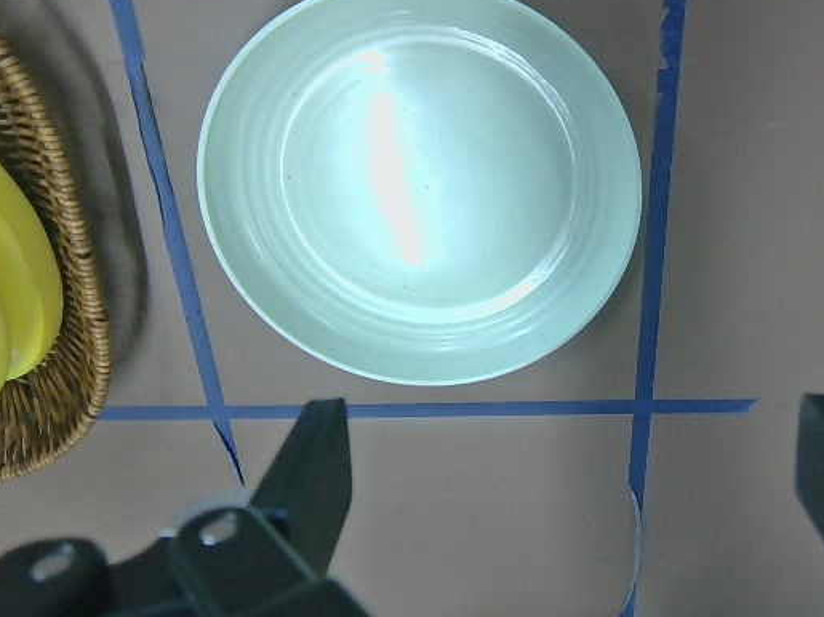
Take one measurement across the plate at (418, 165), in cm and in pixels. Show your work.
Physical size ≈ 19.3 cm
Edge pixels: (199, 180), (640, 180)
Size in the image = 640 - 199 = 441 px
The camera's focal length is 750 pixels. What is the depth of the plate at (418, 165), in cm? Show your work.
Depth = focal length · physical size / size in the image = 750 · 19.3 / 441 = 32.8 cm
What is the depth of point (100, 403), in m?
0.36
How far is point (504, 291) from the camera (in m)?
0.37
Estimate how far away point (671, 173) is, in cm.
35.2
